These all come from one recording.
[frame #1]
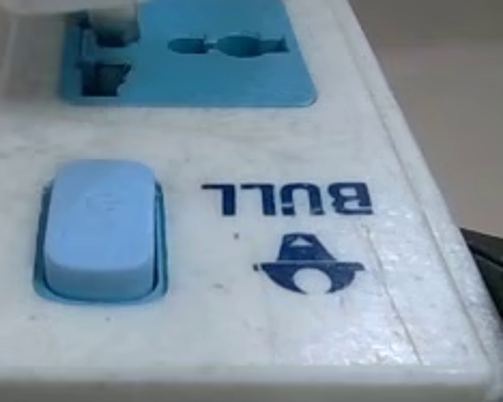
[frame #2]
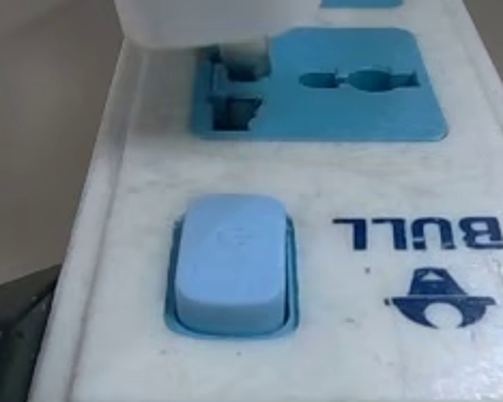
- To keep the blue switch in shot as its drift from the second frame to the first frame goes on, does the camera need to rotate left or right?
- Left
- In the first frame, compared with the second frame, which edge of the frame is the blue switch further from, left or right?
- Right
